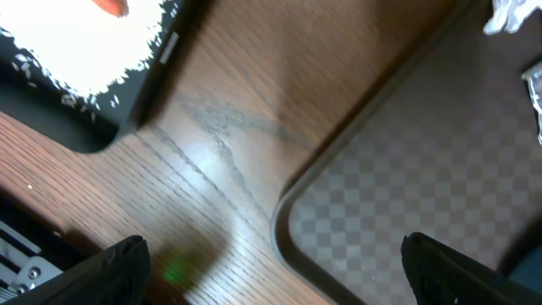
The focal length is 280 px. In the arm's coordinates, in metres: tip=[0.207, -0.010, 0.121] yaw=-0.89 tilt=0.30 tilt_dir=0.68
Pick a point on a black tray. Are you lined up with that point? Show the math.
Black tray: pixel (85, 131)
Spot straight below the gripper: (272, 169)
Error right in the image ≈ -0.146 m
Error up in the image ≈ 0.029 m
Image right, in the arm's axes = (cos(yaw), sin(yaw)) = (cos(-0.89), sin(-0.89)) = (0.629, -0.777)
Image up, in the arm's axes = (-sin(yaw), cos(yaw)) = (0.777, 0.629)
Move = error right × image right + error up × image up = -0.146 × (0.629, -0.777) + 0.029 × (0.777, 0.629) = (-0.069, 0.132) m
Goal = tip + move = (0.207, -0.010) + (-0.069, 0.132) = (0.138, 0.122) m
Distance to move = √((-0.069)² + 0.132²) = 0.149 m
Lined up (within 0.02 m)? 0.149 ≥ 0.02, so no
